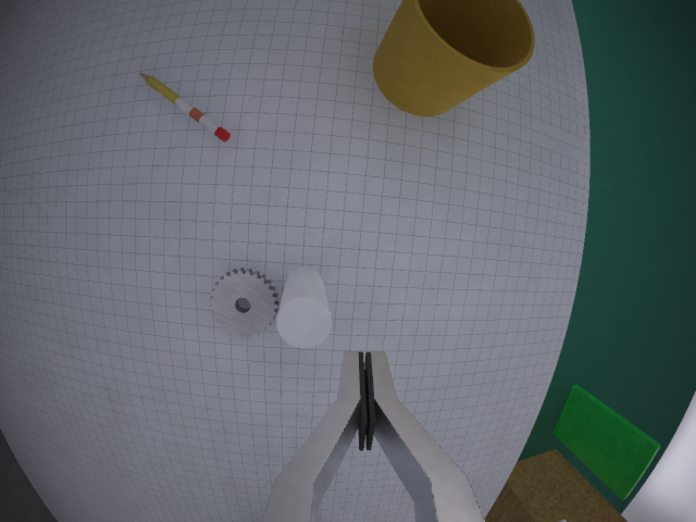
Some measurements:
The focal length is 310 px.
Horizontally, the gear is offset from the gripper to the left.
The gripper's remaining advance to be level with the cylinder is 5.9 cm.
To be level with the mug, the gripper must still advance 12.4 cm.
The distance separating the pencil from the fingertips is 24.1 cm.
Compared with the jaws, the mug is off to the right.
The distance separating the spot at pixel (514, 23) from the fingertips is 23.8 cm.
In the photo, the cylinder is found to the left of the gripper.
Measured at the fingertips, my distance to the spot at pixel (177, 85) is 27.1 cm.
